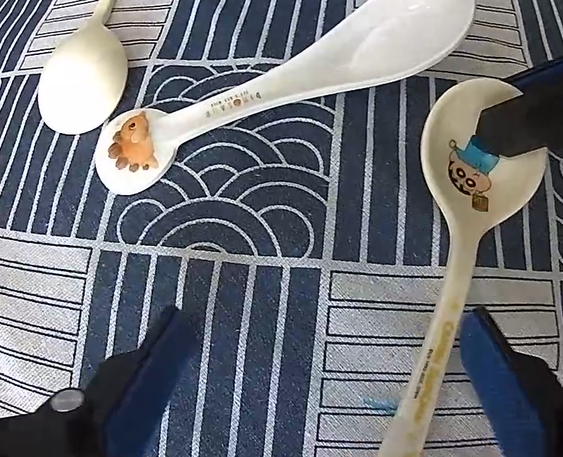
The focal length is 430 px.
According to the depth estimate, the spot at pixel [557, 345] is 112mm from the camera.
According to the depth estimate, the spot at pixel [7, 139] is 155mm from the camera.
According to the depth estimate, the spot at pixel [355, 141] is 139mm from the camera.
